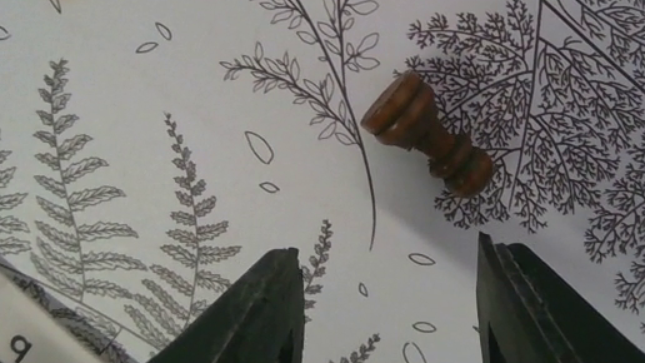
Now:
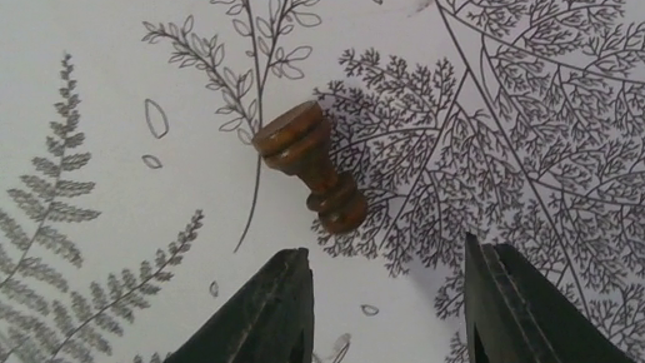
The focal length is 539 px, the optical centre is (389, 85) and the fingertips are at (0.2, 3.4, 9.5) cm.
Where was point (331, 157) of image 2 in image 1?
[438, 123]
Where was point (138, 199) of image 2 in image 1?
[268, 225]
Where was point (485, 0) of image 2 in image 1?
out of view
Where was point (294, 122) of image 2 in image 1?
[394, 95]
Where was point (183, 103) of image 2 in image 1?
[278, 124]
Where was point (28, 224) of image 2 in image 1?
[186, 272]
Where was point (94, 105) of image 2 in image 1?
[204, 152]
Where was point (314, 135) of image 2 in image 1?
[419, 100]
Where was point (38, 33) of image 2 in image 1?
[138, 103]
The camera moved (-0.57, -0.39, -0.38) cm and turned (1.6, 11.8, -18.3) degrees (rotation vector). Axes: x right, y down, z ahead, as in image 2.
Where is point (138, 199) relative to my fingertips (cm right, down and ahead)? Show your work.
In image 1: (268, 225)
Lens distortion: small
Corrected for the turn = (268, 225) rotated by (-1.6, -11.8, 18.3) degrees = (99, 185)
Disparity in x = 99 - 138 = -39 px
Pixels from centre = 99 - 389 = -290 px
Depth = (focal length * move right - pixels from centre * move ahead) / disparity = (539 * (-0.57) - (-290) * (-0.38)) / (-39) = (-307.23 - 110.2) / (-39) = -417.43 / (-39) = 10.7 cm
Right of the camera = (x - centre x) * depth / focal length = (138 - 389) * 10.7 / 539 = -5.0 cm
Down from the camera = (y - centre y) * depth / focal length = (199 - 85) * 10.7 / 539 = 2.3 cm
Offset = (right, down, depth) - fingertips = (-5.0, 2.3, 10.7) - (0.2, 3.4, 9.5) = (-5.2, -1.1, 1.2) cm
Is that point where the fingertips would close? no
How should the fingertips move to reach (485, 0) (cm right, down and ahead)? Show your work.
In image 1: out of view, so can't triangulate
Depth by eye: about 12.1 cm
Right of the camera = (x - centre x) * depth / focal length = (485 - 389) * 12.1 / 539 = 2.2 cm
Down from the camera = (y - centre y) * depth / focal length = (0 - 85) * 12.1 / 539 = -1.9 cm
Offset = (right, down, depth) - fingertips = (2.2, -1.9, 12.1) - (0.2, 3.4, 9.5) = (2.0, -5.3, 2.6) cm
Is that point where the fingertips would close? no
